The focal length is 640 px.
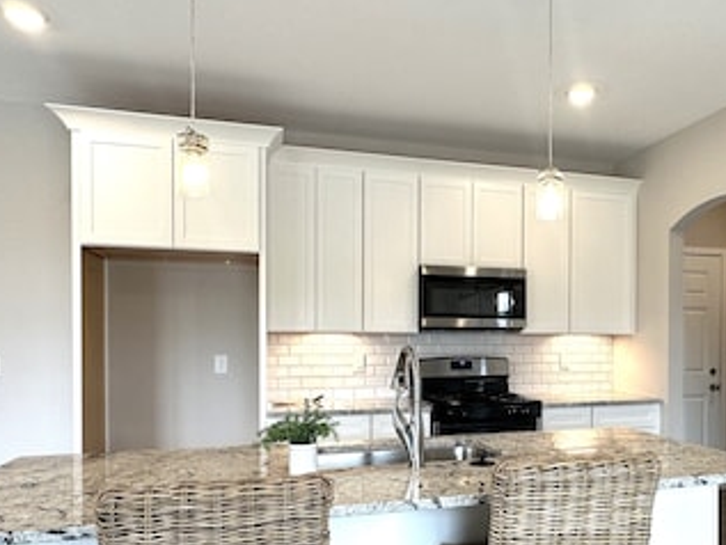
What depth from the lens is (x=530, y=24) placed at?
2904mm

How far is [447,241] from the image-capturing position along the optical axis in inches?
169

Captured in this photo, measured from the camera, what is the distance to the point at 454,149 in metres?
4.70

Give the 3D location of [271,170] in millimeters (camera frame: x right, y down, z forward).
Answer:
(-530, -596, 4104)

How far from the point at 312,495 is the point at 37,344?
3272 millimetres

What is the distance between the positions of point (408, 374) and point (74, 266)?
7.39 feet

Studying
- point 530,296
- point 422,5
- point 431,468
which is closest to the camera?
point 431,468

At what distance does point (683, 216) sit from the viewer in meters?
4.08

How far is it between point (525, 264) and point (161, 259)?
7.81 feet

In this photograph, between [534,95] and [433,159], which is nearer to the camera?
[534,95]

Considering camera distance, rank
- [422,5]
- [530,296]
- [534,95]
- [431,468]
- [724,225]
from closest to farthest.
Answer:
1. [431,468]
2. [422,5]
3. [534,95]
4. [530,296]
5. [724,225]

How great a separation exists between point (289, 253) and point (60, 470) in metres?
2.15

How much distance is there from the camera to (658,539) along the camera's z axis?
2.02 meters

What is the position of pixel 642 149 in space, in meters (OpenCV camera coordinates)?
(2.05, -0.88, 4.56)

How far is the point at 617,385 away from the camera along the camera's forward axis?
470 centimetres

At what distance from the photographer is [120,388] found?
4314 mm

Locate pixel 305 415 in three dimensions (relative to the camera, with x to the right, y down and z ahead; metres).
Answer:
(-0.18, 0.47, 2.05)

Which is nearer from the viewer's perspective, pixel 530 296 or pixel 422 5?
pixel 422 5

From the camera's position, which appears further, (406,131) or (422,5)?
(406,131)

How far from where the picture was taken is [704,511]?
2046 mm

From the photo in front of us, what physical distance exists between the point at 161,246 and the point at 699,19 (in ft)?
9.42

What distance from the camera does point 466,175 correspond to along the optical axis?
436 centimetres

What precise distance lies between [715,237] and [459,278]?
9.56 ft
